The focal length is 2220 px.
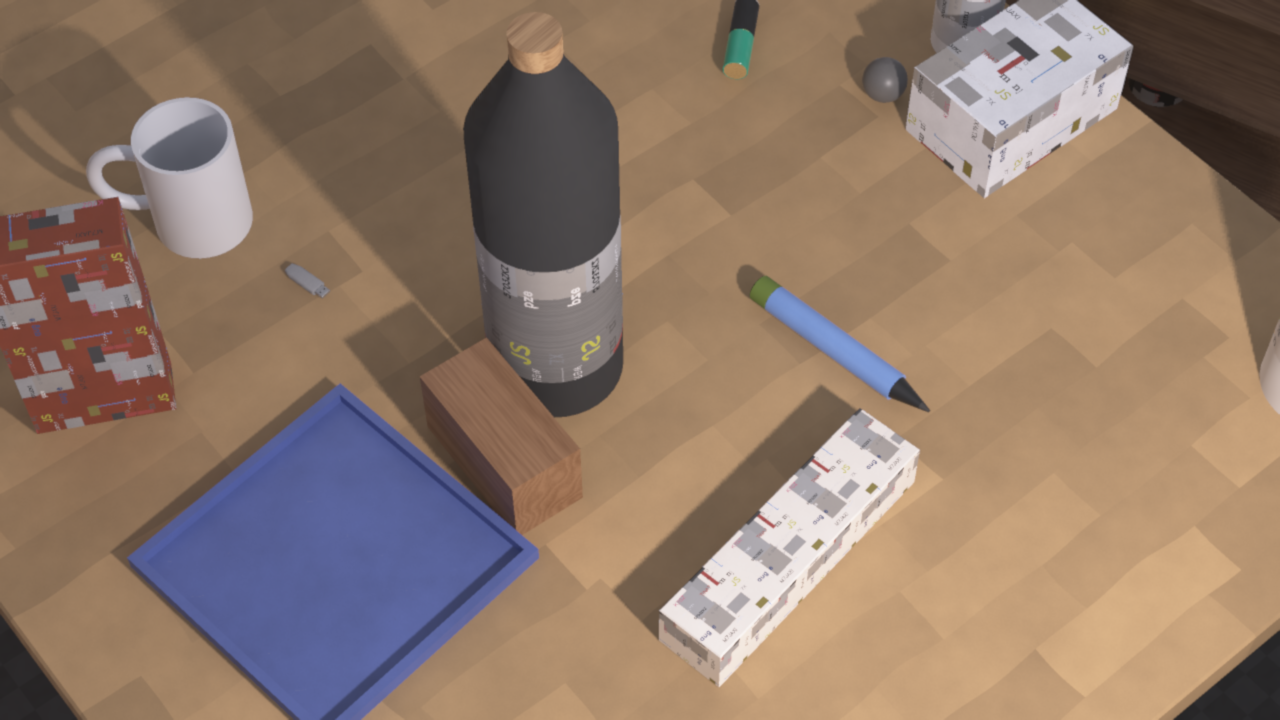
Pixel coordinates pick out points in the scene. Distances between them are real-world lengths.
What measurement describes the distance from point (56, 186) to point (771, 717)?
0.627 metres

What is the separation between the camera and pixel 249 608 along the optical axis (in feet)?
4.404

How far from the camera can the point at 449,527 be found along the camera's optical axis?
4.507 feet

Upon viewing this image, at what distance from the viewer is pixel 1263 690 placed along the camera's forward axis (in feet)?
7.534

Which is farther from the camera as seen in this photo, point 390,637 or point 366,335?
point 366,335

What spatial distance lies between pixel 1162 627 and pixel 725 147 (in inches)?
17.91

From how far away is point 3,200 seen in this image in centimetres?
152.7

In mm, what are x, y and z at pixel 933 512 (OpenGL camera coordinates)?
(183, -95, -1381)

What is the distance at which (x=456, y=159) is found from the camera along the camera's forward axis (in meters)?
1.545

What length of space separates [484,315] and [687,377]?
0.479 feet

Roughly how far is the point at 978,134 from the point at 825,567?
33.0 centimetres

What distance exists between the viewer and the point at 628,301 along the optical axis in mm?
1475

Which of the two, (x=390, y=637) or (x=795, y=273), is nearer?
(x=390, y=637)

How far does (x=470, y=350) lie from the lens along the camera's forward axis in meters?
1.383

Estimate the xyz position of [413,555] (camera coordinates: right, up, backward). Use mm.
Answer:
(-139, -120, -1363)

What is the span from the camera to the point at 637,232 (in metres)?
1.508

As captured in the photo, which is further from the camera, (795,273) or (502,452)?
(795,273)
